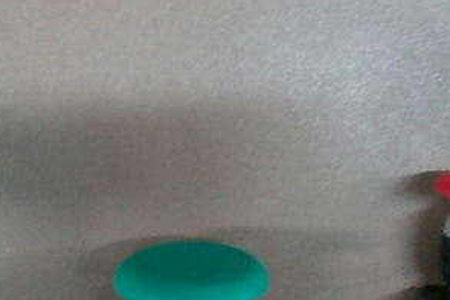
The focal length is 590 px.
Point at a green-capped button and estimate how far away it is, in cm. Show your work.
Position in the image: (191, 284)
Opposite edges: (115, 286), (267, 286)
Apparent span = 267 - 115 = 152 px
Actual span ≈ 3.6 cm
Distance from the camera = focal length * actual span / apparent span = 590 * 3.6 / 152 = 14.0 cm
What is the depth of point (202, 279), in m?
0.140
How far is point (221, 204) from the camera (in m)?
0.177
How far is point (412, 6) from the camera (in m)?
0.168
